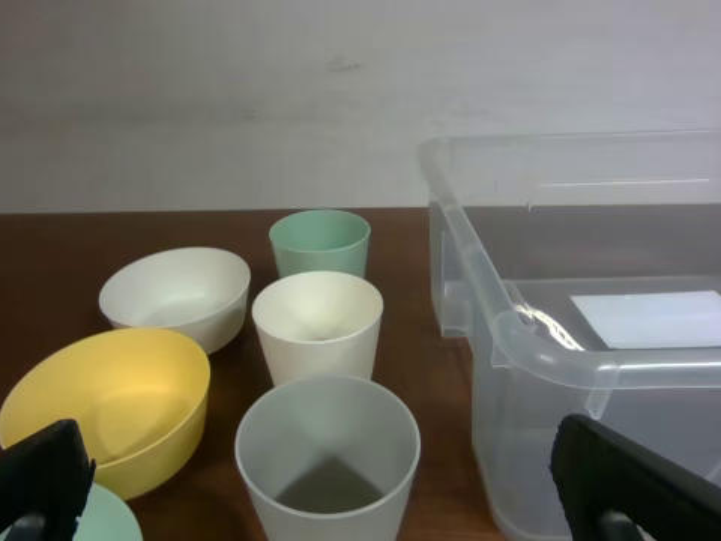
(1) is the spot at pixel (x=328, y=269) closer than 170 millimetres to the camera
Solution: No
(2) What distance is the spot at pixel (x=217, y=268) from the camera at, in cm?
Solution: 43.2 centimetres
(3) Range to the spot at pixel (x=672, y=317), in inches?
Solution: 16.3 inches
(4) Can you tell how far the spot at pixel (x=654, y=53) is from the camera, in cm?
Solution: 54.5 centimetres
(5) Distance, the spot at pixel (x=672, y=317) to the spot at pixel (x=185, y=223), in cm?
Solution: 51.9 centimetres
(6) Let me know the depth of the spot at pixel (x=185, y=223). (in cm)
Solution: 60.0 centimetres
